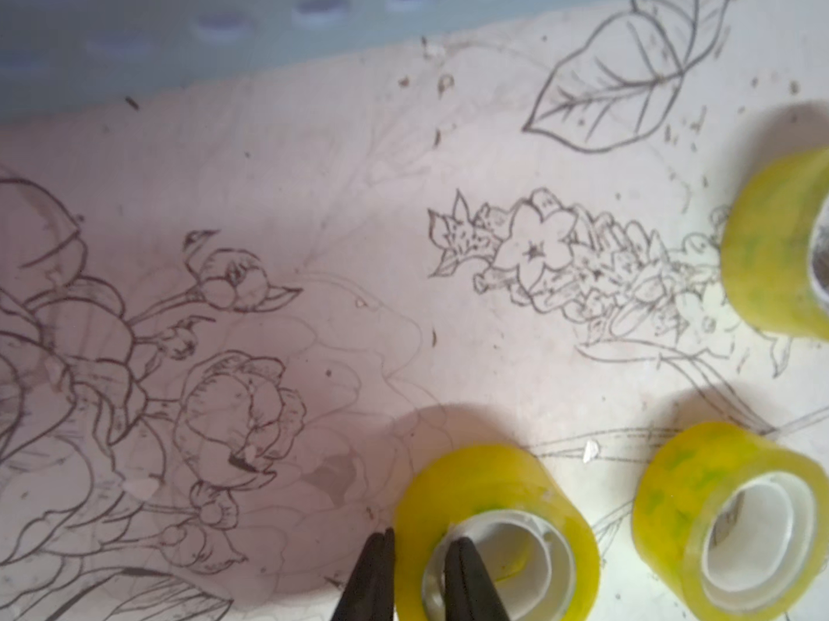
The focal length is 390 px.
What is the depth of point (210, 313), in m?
0.09
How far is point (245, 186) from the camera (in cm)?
8.3
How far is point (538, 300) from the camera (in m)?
0.10
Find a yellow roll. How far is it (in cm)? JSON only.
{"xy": [737, 553], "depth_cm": 11.2}
